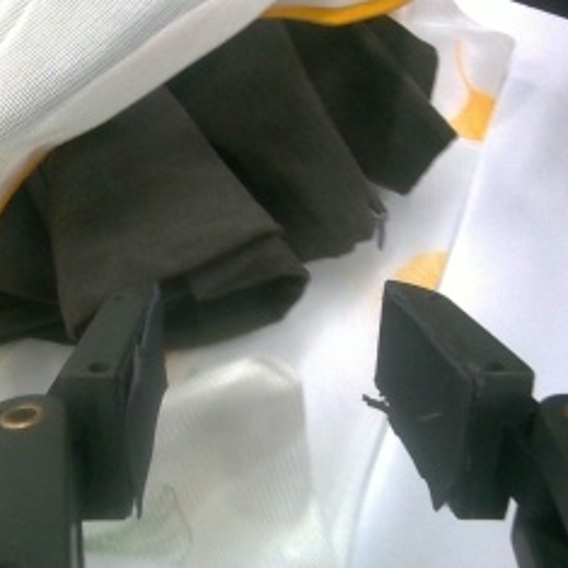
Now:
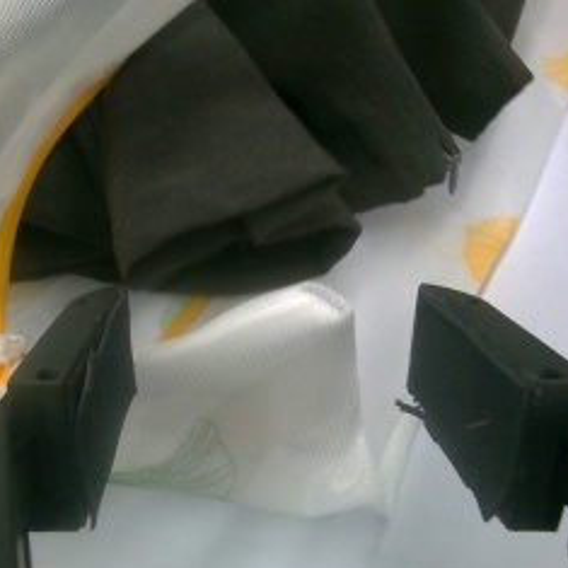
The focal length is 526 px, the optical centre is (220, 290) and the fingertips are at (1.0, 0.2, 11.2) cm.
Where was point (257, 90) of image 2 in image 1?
[197, 151]
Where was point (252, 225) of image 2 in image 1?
[193, 282]
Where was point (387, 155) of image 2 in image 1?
[320, 212]
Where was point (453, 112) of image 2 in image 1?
[387, 168]
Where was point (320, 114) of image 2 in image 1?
[257, 172]
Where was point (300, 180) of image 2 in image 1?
[237, 237]
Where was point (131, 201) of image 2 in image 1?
[73, 265]
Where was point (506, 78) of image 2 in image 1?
[434, 135]
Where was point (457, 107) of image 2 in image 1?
[392, 163]
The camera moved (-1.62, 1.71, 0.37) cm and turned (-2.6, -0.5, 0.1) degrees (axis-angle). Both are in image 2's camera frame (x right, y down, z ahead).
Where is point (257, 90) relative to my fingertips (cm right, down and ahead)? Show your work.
Match in image 1: (197, 151)
Lens distortion: small
Without the rotation = (197, 151) rotated by (2.6, 0.5, -0.1) degrees = (201, 125)
Shift in x = 201 - 257 = -56 px
Pixels from centre = 201 - 220 = -19 px
Depth = (focal length * move right - pixels from centre * move ahead) / shift = (526 * (-1.62) - (-19) * 0.37) / (-56) = (-852.12 - (-7.03)) / (-56) = -845.09 / (-56) = 15.1 cm
Right of the camera = (x - centre x) * depth / focal length = (257 - 220) * 15.1 / 526 = 1.1 cm
Down from the camera = (y - centre y) * depth / focal length = (90 - 290) * 15.1 / 526 = -5.7 cm
Offset = (right, down, depth) - fingertips = (1.1, -5.7, 15.1) - (1.0, 0.2, 11.2) = (0.1, -5.9, 3.9) cm
Between the fingers? no
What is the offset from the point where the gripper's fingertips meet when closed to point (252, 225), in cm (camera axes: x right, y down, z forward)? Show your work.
Match in image 1: (193, 282)
Lens distortion: small
Without the rotation = (193, 282) rotated by (2.6, 0.5, -0.1) degrees = (198, 258)
Shift in x = 198 - 252 = -54 px
Pixels from centre = 198 - 220 = -22 px
Depth = (focal length * move right - pixels from centre * move ahead) / shift = (526 * (-1.62) - (-22) * 0.37) / (-54) = (-852.12 - (-8.14)) / (-54) = -843.98 / (-54) = 15.6 cm
Right of the camera = (x - centre x) * depth / focal length = (252 - 220) * 15.6 / 526 = 0.9 cm
Down from the camera = (y - centre y) * depth / focal length = (225 - 290) * 15.6 / 526 = -1.9 cm
Offset = (right, down, depth) - fingertips = (0.9, -1.9, 15.6) - (1.0, 0.2, 11.2) = (-0.1, -2.1, 4.4) cm
Between the fingers? no
